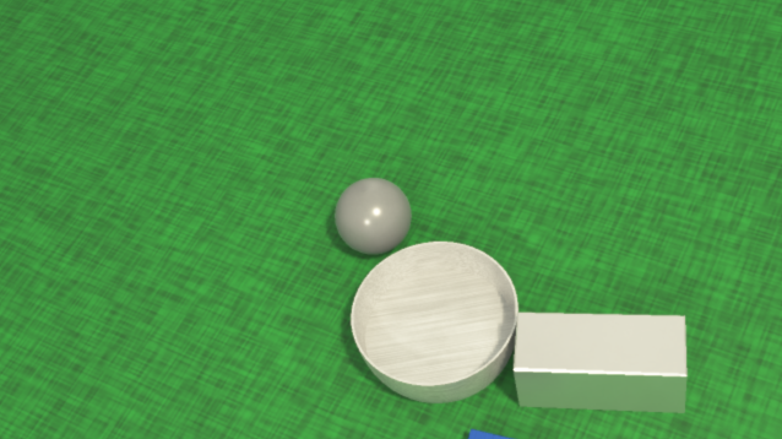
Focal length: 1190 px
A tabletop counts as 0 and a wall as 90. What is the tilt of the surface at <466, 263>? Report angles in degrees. About 81 deg
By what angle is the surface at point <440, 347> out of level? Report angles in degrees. About 0 deg
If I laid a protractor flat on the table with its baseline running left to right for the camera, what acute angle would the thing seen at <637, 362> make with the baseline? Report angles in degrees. About 7 deg
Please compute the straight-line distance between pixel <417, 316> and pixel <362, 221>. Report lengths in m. About 0.059 metres
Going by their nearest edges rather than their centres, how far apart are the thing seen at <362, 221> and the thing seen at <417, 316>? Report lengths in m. About 0.013 metres
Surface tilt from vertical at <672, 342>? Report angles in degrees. About 90 deg
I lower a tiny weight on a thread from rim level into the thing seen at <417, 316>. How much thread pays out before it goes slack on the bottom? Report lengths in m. About 0.021 metres
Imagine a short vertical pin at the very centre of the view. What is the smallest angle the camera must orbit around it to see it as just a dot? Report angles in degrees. About 37 deg
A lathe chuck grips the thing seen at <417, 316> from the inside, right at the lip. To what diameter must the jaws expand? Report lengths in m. About 0.084 metres
